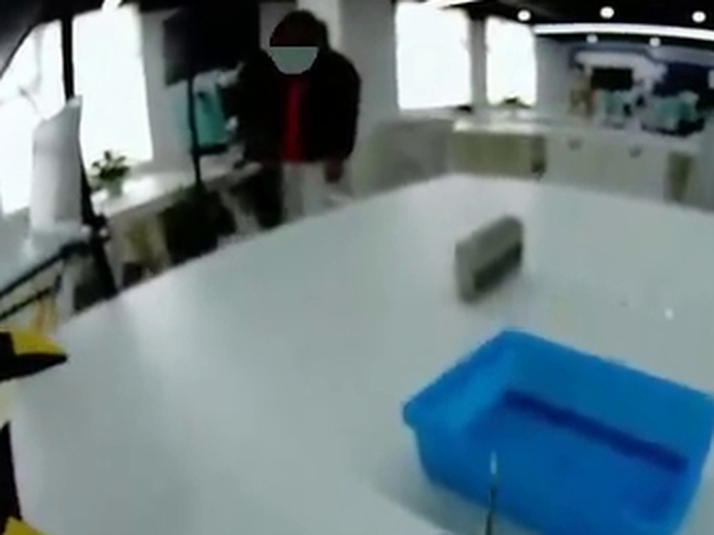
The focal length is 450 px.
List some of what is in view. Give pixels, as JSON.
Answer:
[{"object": "tweezers", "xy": [487, 514]}]

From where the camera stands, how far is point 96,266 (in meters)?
0.845

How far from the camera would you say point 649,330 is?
0.378 m

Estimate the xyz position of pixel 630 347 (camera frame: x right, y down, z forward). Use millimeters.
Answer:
(250, 71, 355)

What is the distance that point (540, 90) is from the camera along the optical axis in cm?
516.5

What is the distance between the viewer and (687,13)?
3.702 meters

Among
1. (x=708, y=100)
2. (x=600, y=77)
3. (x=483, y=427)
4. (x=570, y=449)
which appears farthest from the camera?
(x=600, y=77)

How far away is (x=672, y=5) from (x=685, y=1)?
7.13 inches

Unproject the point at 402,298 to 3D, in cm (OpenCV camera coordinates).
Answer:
(5.3, 3.6, 52.5)

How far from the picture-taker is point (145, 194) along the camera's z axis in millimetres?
2241

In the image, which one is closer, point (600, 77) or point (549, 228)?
point (549, 228)

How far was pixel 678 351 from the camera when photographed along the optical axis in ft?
1.098

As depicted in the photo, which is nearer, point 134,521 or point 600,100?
point 134,521

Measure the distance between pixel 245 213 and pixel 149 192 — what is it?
1.869 ft

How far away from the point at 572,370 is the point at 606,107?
5509 millimetres

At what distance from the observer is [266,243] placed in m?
0.833

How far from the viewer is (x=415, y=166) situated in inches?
78.62

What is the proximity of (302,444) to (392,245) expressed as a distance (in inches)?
17.20
